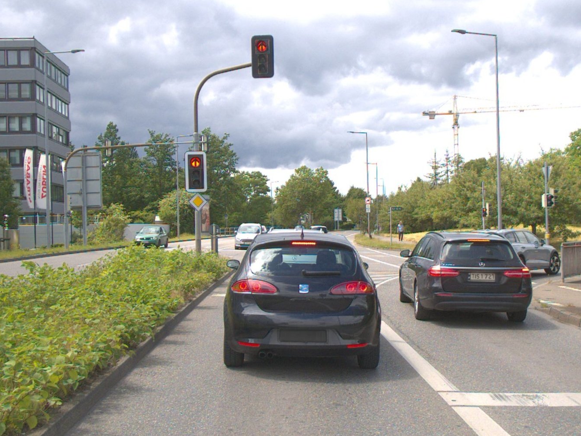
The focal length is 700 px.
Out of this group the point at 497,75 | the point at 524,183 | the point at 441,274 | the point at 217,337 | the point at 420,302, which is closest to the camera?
the point at 217,337

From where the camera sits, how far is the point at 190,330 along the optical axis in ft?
34.0

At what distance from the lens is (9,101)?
74.8 m

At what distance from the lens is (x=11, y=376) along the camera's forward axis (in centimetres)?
570

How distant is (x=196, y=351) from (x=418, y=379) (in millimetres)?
2926

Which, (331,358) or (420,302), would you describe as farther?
(420,302)

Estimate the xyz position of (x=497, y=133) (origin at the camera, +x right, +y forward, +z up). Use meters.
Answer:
(9.91, 33.64, 3.86)

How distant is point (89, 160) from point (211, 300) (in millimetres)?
32535

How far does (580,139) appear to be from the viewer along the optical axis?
67482mm

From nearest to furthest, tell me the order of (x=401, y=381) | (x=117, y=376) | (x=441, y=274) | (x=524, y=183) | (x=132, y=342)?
(x=117, y=376) → (x=401, y=381) → (x=132, y=342) → (x=441, y=274) → (x=524, y=183)

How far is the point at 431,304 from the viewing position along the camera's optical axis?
11.1 m

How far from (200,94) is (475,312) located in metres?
12.4

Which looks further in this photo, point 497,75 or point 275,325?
point 497,75

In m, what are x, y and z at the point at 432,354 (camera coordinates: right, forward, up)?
(1.76, 8.69, -1.62)

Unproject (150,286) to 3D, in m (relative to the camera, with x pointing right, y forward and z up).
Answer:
(-2.14, 10.69, -1.00)

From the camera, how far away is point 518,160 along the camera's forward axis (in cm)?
5763

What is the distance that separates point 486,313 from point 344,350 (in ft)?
15.8

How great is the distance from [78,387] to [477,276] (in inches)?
276

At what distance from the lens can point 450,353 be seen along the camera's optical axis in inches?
345

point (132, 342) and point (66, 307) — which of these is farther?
point (66, 307)

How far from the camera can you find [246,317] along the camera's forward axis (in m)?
7.17

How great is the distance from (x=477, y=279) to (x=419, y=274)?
4.18 feet

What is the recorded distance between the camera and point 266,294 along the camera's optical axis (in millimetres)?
7264
